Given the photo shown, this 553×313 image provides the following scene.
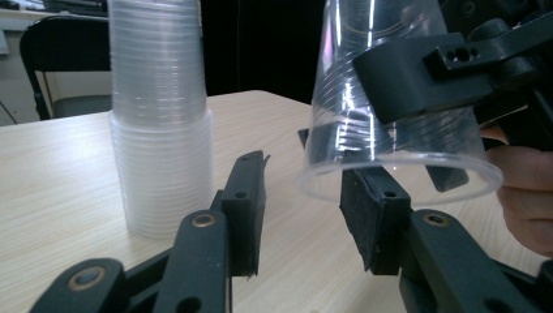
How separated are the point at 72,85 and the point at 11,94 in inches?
8.57

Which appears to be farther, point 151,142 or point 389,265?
point 151,142

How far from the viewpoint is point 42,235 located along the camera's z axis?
214 millimetres

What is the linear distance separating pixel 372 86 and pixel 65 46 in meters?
1.081

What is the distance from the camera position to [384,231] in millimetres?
77

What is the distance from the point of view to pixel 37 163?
11.97 inches

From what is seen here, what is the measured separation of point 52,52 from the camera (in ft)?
2.813

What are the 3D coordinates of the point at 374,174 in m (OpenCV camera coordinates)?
(0.030, 0.005, 0.085)

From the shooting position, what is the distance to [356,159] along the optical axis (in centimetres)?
9.1

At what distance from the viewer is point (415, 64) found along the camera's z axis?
85 mm

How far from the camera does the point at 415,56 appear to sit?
0.086m

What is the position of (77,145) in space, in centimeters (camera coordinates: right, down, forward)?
(-24.7, -1.4, 34.9)

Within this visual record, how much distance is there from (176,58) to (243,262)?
0.461 ft

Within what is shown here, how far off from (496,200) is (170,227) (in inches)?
13.72

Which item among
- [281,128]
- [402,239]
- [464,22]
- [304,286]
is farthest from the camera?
[281,128]

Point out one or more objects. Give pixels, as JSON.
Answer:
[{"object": "single clear plastic cup", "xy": [342, 103]}]

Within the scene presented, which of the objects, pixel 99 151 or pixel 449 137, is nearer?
pixel 449 137

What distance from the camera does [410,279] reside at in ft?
0.241
